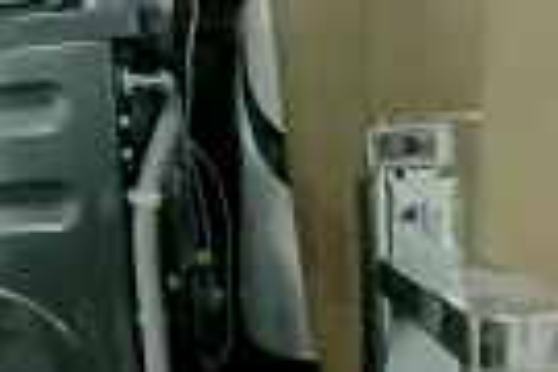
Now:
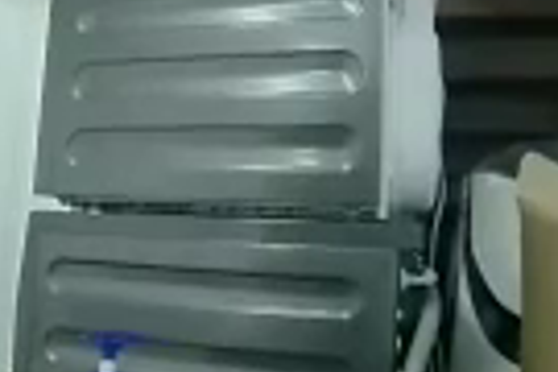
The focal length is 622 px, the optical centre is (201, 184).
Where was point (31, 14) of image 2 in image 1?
out of view
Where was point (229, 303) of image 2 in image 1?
out of view
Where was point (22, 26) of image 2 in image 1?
out of view
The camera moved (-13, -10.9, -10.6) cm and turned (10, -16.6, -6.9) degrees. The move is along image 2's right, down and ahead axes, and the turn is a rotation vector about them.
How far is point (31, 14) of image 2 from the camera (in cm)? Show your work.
In image 1: out of view, so can't triangulate
Depth ≈ 314.2 cm
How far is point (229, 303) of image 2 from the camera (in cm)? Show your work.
In image 1: out of view, so can't triangulate
Depth ≈ 74.5 cm
